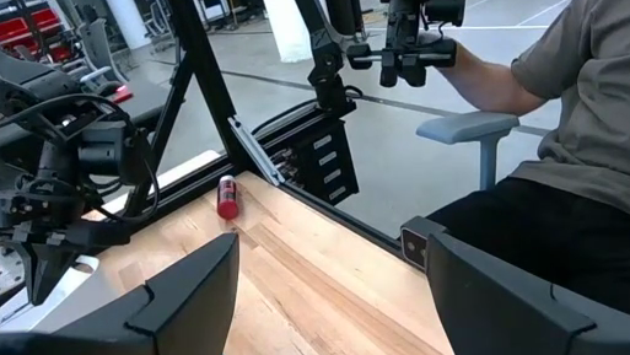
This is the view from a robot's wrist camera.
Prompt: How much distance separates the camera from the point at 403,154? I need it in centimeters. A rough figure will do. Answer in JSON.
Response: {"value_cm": 227}

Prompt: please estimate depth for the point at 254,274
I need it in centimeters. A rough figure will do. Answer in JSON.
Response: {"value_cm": 50}

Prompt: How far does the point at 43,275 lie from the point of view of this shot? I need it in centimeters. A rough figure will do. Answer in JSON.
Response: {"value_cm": 44}

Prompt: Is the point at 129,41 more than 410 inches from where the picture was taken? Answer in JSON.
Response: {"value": false}

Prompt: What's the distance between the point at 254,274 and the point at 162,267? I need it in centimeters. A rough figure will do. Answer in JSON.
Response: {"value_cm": 16}

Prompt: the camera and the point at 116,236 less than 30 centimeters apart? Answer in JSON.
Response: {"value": false}

